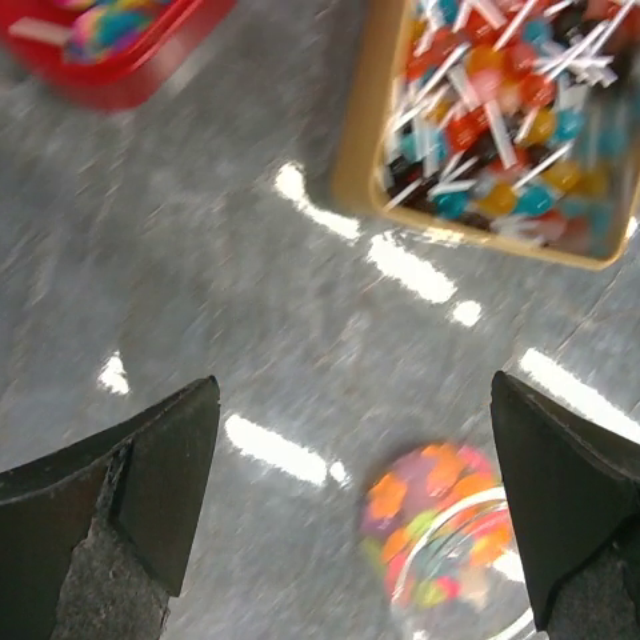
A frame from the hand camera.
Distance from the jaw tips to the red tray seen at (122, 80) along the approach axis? ~62 mm.
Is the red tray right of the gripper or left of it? Left.
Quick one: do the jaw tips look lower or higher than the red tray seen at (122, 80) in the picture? Lower.
